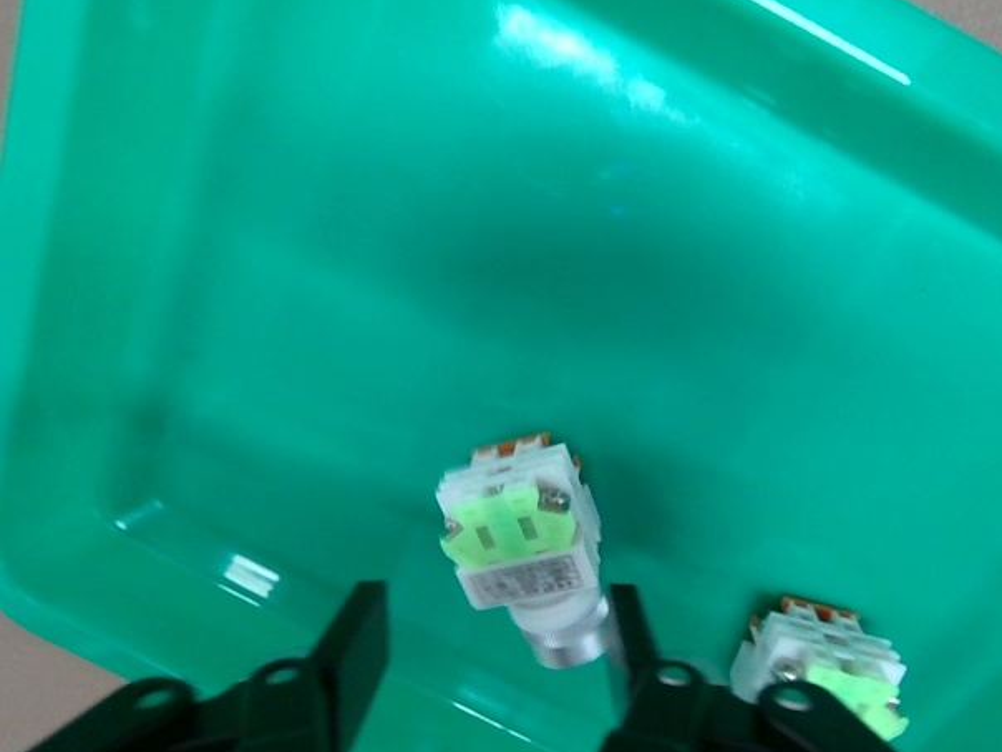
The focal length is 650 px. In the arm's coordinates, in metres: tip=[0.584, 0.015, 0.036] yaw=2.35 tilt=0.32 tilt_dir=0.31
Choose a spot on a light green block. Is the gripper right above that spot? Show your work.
Light green block: at (516, 551)
Spot straight below the gripper: (504, 585)
Gap right in the picture ≈ 0.003 m
Gap up in the picture ≈ 0.011 m
Picture right, in the arm's axes = (cos(yaw), sin(yaw)) = (cos(2.35), sin(2.35)) = (-0.703, 0.711)
Picture up, in the arm's axes = (-sin(yaw), cos(yaw)) = (-0.711, -0.703)
Move = gap right * picture right + gap up * picture up = 0.003 * (-0.703, 0.711) + 0.011 * (-0.711, -0.703) = (-0.010, -0.006) m
New position = tip + move = (0.584, 0.015) + (-0.010, -0.006) = (0.574, 0.009) m
Distance to move = sqrt((-0.010)^2 + (-0.006)^2) = 0.012 m
Lined up (within 0.02 m)? 0.012 < 0.02, so yes
